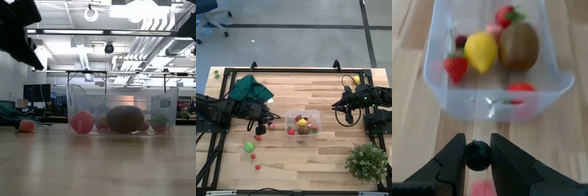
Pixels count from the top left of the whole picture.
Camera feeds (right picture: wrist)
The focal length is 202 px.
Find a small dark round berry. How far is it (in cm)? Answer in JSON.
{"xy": [478, 155], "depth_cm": 9.7}
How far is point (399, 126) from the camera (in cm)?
25.2
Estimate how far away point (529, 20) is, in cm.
31.9
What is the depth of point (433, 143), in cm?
24.0
